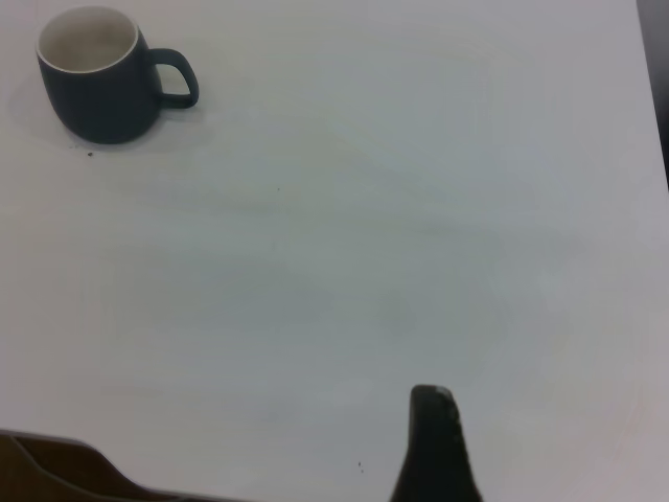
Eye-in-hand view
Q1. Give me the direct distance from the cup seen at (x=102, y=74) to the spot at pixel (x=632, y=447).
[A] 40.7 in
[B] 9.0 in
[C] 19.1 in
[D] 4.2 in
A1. [C] 19.1 in

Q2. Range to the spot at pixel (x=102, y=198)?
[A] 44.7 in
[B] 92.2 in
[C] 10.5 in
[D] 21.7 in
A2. [D] 21.7 in

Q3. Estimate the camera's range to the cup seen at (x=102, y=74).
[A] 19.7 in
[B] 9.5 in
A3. [A] 19.7 in

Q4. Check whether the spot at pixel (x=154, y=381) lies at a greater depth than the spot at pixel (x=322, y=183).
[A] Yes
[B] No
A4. [B] No

